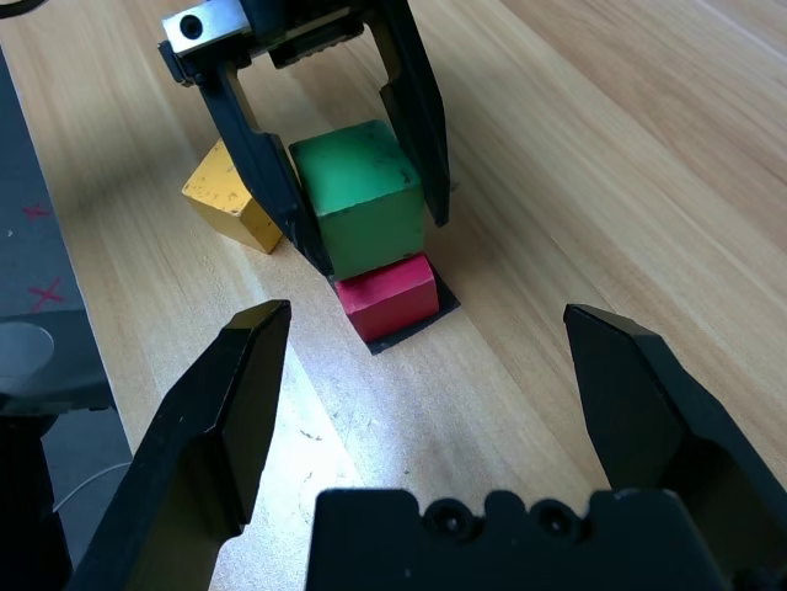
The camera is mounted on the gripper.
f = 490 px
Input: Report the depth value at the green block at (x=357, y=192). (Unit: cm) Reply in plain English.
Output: The green block at (x=357, y=192) lies at roughly 17.6 cm from the camera.
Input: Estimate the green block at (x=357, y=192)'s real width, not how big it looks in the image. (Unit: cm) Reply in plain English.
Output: The width of the green block at (x=357, y=192) is 4.2 cm.
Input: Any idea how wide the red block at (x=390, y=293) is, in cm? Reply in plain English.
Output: The real width of the red block at (x=390, y=293) is roughly 3.9 cm.
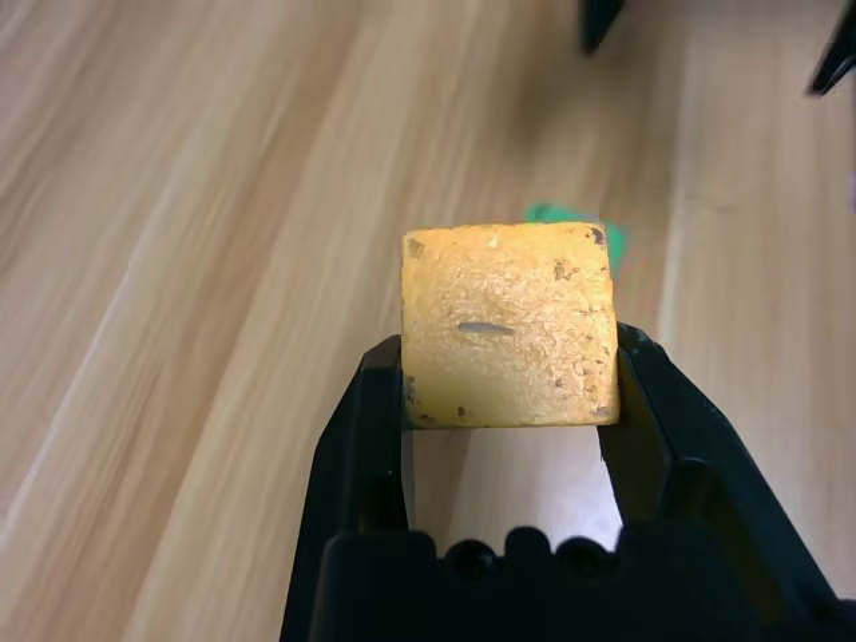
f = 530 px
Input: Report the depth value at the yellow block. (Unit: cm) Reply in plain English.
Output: The yellow block lies at roughly 10.8 cm from the camera.
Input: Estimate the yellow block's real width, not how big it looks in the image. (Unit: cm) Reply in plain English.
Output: The width of the yellow block is 4.4 cm.
